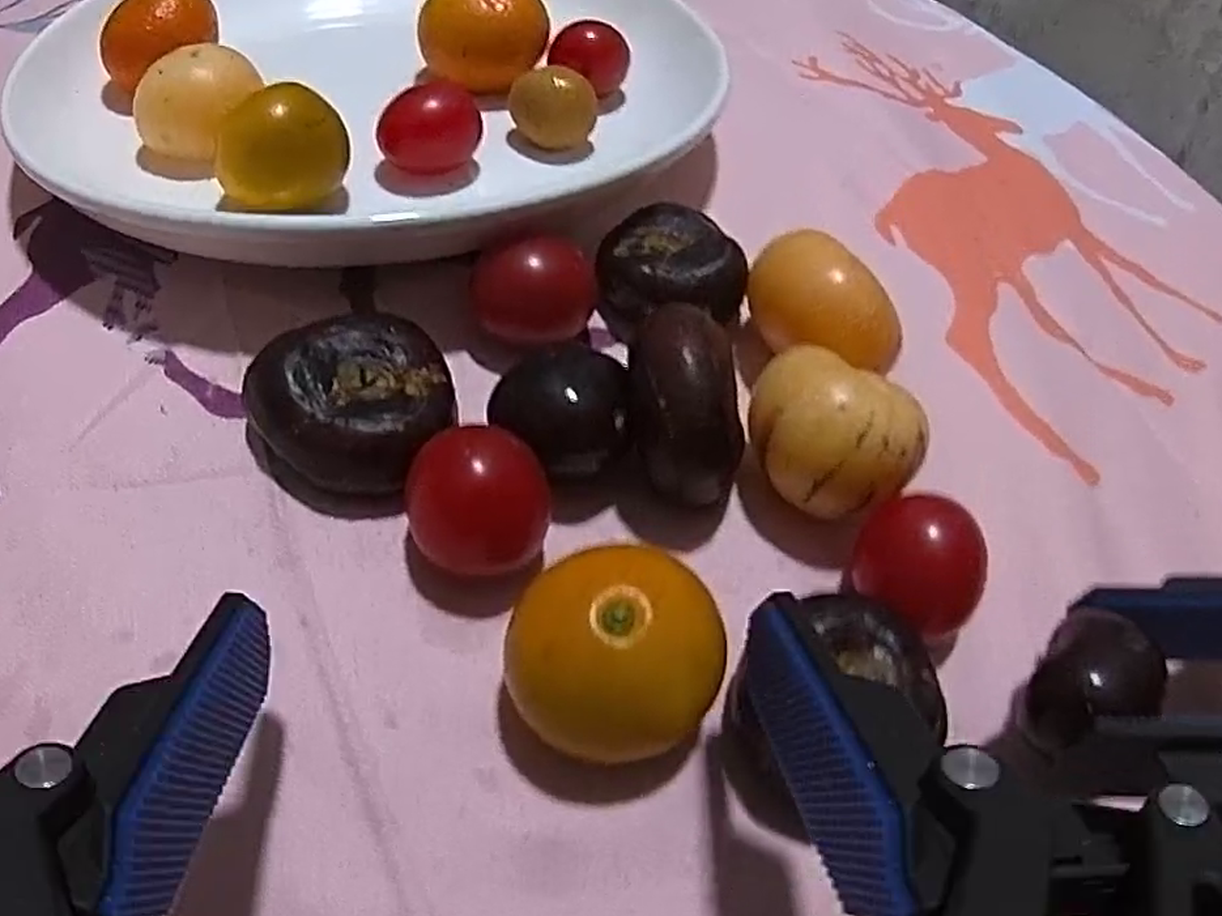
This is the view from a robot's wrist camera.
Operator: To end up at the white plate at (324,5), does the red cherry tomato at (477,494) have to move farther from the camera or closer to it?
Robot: farther
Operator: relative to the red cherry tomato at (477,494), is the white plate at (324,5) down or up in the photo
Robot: up
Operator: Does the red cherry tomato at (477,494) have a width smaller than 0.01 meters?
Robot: no
